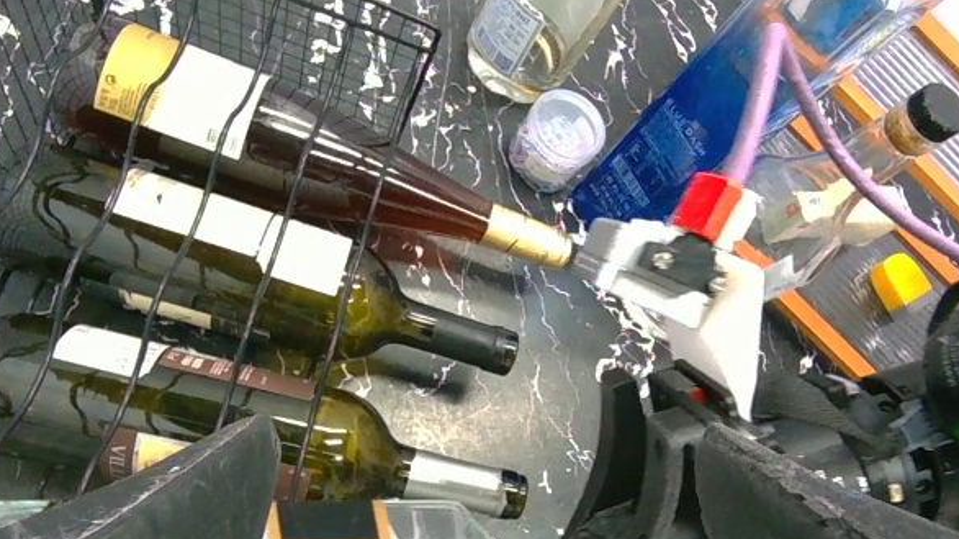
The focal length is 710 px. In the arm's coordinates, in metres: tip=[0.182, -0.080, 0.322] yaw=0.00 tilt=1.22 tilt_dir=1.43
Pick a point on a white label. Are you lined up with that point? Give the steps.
White label: pixel (508, 25)
Spot straight below the gripper: (306, 523)
Error right in the image: about 0.105 m
Error up in the image: about 0.346 m
Image right, in the arm's axes = (cos(yaw), sin(yaw)) = (cos(0.00), sin(0.00)) = (1.000, 0.000)
Image up, in the arm's axes = (-sin(yaw), cos(yaw)) = (0.000, 1.000)
Move = error right * image right + error up * image up = 0.105 * (1.000, 0.000) + 0.346 * (0.000, 1.000) = (0.105, 0.346) m
Target = tip + move = (0.182, -0.080) + (0.105, 0.346) = (0.287, 0.266) m
Distance to move = sqrt(0.105^2 + 0.346^2) = 0.362 m
Lined up (within 0.02 m)? 0.362 >= 0.02, so no
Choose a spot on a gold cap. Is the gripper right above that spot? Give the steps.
Gold cap: pixel (517, 236)
Spot straight below the gripper: (306, 523)
Error right in the image: about 0.117 m
Error up in the image: about 0.186 m
Image right, in the arm's axes = (cos(yaw), sin(yaw)) = (cos(0.00), sin(0.00)) = (1.000, 0.000)
Image up, in the arm's axes = (-sin(yaw), cos(yaw)) = (0.000, 1.000)
Move = error right * image right + error up * image up = 0.117 * (1.000, 0.000) + 0.186 * (0.000, 1.000) = (0.117, 0.186) m
Target = tip + move = (0.182, -0.080) + (0.117, 0.186) = (0.299, 0.106) m
Distance to move = sqrt(0.117^2 + 0.186^2) = 0.220 m
Lined up (within 0.02 m)? 0.220 >= 0.02, so no
